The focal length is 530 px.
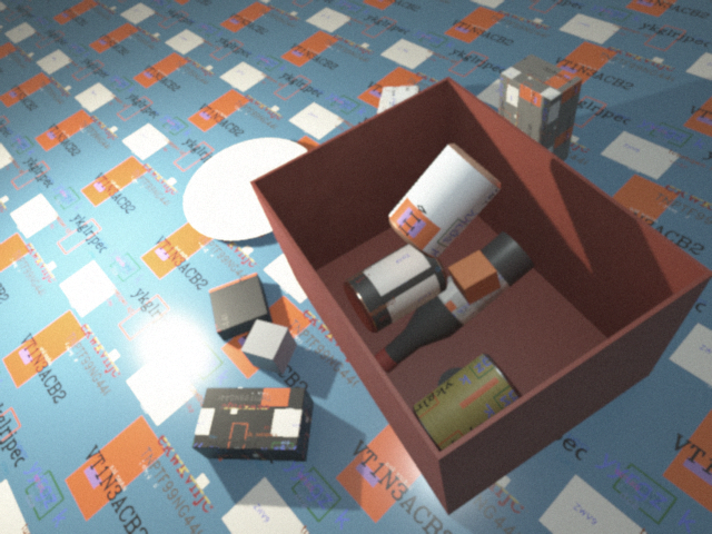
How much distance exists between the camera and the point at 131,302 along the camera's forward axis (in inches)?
34.05

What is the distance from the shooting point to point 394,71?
1101 millimetres

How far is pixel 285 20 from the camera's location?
1301mm

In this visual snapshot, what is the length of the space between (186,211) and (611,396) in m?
0.716

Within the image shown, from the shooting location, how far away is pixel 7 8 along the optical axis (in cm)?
164.3

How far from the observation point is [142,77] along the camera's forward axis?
126.5cm

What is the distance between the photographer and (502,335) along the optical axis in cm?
71.2

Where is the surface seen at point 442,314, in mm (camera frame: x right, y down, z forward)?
(107, 59, 660)

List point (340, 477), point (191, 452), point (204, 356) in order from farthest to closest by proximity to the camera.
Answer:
point (204, 356), point (191, 452), point (340, 477)

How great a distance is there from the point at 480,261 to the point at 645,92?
1.871 ft

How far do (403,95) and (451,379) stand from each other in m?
0.537

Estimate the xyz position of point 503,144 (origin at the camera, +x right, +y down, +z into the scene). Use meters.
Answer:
(0.185, -0.154, 0.665)

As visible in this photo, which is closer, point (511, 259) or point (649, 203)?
point (511, 259)

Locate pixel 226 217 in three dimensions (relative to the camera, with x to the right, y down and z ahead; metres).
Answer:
(-0.228, -0.087, 0.934)

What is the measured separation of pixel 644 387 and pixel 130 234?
0.845 metres

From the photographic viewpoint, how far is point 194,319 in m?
0.822

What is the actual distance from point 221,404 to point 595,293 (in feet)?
1.602

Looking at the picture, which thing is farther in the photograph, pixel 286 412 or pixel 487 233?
pixel 487 233

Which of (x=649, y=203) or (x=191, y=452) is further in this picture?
(x=649, y=203)

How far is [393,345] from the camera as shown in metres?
0.690

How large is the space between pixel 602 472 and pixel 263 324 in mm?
455

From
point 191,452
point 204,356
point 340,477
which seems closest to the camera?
point 340,477

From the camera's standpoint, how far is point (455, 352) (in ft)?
2.330
